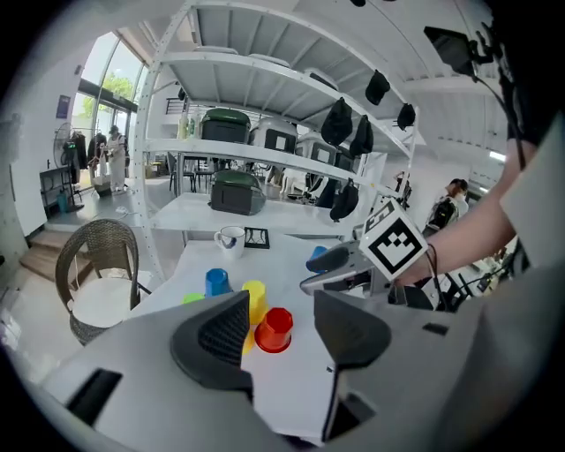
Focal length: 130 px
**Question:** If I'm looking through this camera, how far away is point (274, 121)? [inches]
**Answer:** 28.8 in

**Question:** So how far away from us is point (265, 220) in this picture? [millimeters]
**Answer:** 791 mm

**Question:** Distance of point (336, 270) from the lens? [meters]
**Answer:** 0.185 m

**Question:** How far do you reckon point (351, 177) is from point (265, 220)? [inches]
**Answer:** 24.1 in

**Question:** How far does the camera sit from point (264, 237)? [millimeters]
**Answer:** 579 mm

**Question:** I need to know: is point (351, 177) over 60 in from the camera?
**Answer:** Nope

